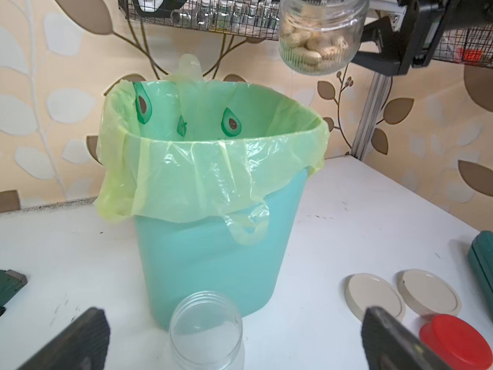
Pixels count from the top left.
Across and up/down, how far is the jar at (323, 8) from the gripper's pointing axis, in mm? 81 mm to the right; 108 mm up.
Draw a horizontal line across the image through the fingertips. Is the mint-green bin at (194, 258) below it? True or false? False.
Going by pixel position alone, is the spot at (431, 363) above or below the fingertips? Below.
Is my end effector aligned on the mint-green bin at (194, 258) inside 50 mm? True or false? False.
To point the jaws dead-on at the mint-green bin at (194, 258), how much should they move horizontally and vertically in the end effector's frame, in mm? 42 mm to the left; 101 mm down.
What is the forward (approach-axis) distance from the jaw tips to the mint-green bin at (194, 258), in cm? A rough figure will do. Approximately 13 cm.
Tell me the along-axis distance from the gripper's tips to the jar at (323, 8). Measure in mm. Approximately 215 mm.
